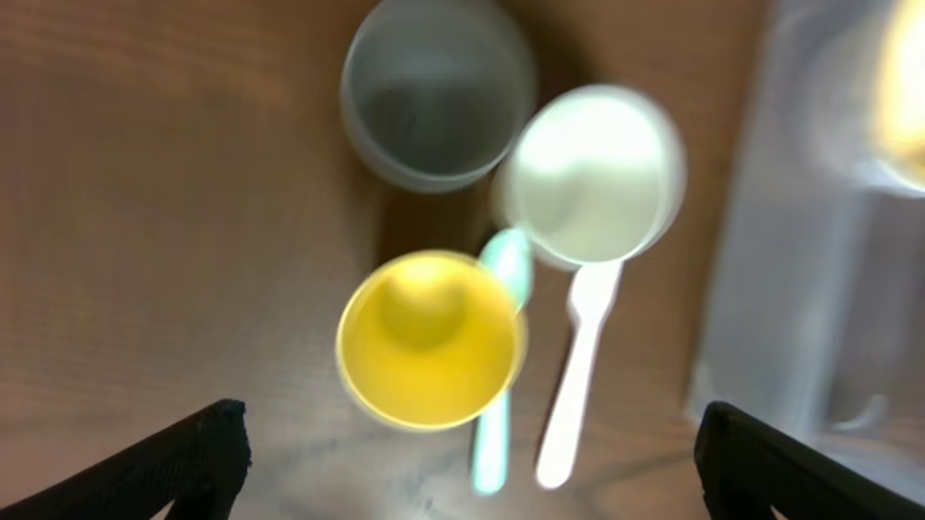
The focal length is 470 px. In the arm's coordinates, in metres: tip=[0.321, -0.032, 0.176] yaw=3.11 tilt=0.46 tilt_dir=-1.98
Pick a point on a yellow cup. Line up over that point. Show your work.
Yellow cup: at (431, 330)
Spot straight below the gripper: (408, 308)
Offset right in the image ~ 0.014 m
Offset up in the image ~ -0.013 m
Image right, in the arm's axes = (cos(yaw), sin(yaw)) = (cos(3.11), sin(3.11)) = (-1.000, 0.032)
Image up, in the arm's axes = (-sin(yaw), cos(yaw)) = (-0.032, -1.000)
Move = offset right * image right + offset up * image up = 0.014 * (-1.000, 0.032) + (-0.013) * (-0.032, -1.000) = (-0.014, 0.013) m
Goal = tip + move = (0.321, -0.032) + (-0.014, 0.013) = (0.307, -0.019) m
Length of the move = sqrt((-0.014)**2 + 0.013**2) = 0.019 m
Lined up already (within 0.02 m)? 0.019 < 0.02, so yes
